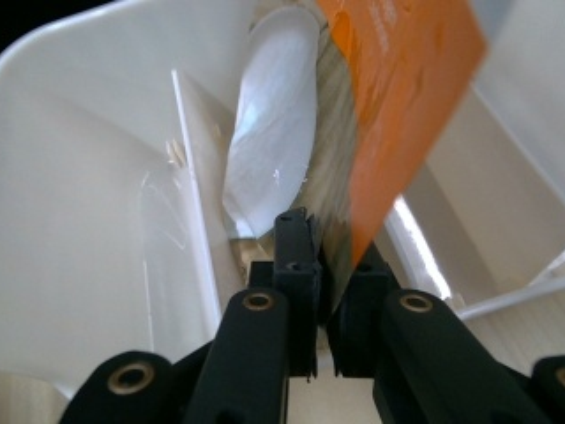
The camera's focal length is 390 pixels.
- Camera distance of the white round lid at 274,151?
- Estimated at 13 cm.
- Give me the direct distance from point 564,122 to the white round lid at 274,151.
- Estimated: 14 cm.
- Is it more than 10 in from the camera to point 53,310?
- No.
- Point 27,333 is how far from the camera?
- The depth is 11 cm.
